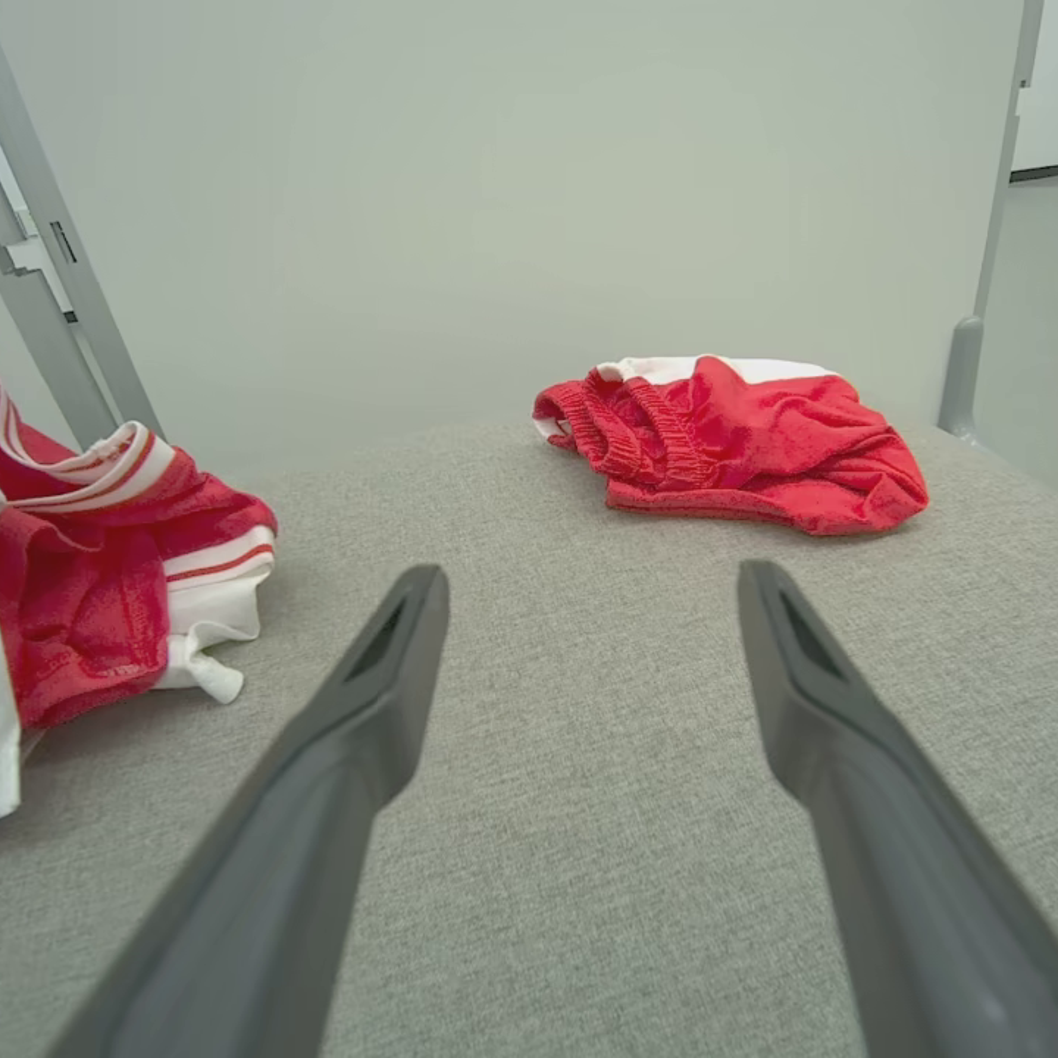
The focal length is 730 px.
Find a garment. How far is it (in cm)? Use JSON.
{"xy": [719, 438], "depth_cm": 33.7}
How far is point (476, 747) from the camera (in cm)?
23.8
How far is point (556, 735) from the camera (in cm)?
23.9
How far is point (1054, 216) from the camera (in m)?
2.843
